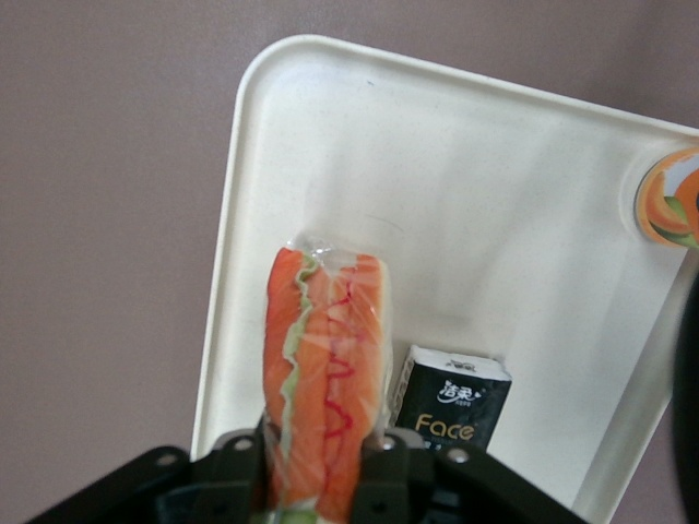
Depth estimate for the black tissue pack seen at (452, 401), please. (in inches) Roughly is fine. 9 in.
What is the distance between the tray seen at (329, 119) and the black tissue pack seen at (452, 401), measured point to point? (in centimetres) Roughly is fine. 16 cm.
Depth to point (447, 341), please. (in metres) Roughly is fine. 0.24 m.
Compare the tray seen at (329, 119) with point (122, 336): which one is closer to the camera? The tray seen at (329, 119).
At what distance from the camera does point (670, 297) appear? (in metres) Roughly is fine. 0.24 m.
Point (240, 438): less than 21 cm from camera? Yes.
